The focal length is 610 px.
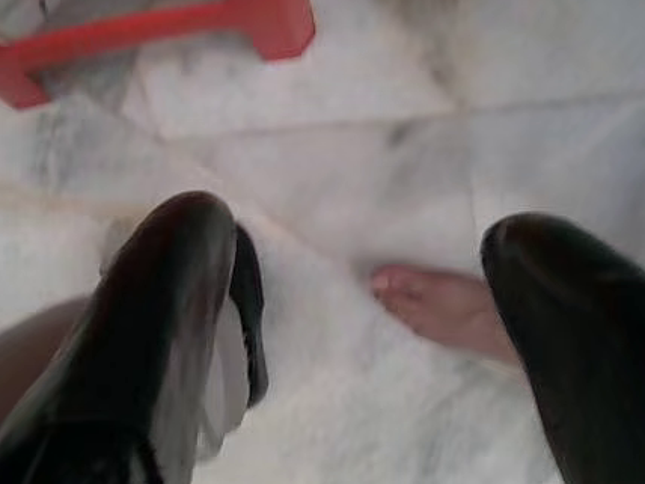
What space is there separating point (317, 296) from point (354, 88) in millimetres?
217

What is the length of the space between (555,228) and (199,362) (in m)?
0.055

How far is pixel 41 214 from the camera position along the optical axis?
63.7 centimetres

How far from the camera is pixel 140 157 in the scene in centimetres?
63.4

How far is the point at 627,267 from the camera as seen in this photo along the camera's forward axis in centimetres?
8.0

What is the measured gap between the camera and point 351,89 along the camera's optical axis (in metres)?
0.631

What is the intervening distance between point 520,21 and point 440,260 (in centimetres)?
25.3

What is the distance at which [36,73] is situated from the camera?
0.593 m

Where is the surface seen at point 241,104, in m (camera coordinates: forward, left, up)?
(0.631, 0.083, 0.142)

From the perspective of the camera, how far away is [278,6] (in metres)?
0.500

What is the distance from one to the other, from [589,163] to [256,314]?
36.7 centimetres

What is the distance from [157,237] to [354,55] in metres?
0.582

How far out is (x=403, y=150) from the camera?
0.635 meters

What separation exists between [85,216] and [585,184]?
0.516 m

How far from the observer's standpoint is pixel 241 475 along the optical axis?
2.123 ft

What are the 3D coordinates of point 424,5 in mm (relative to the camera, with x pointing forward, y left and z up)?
(627, -102, 239)

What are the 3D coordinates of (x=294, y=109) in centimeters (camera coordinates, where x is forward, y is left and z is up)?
(63.2, 2.9, 13.6)

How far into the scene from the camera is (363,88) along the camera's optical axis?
2.070ft
